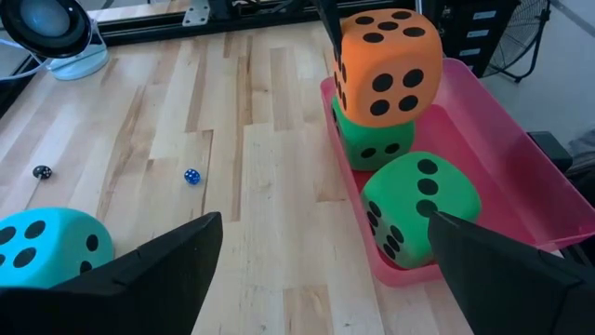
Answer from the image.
Operator: For alignment with the green die at (418,186), what lateral step should the arm take? Tell me briefly.
Robot: 8.9 centimetres to the right or so.
Operator: The pink tray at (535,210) sits on which side of the fingers, left or right? Tell me briefly.
Robot: Pretty sure it's right.
Operator: After going 7 centimetres forward, am I still short of the green die at (418,186)? Yes or no?
Robot: Yes
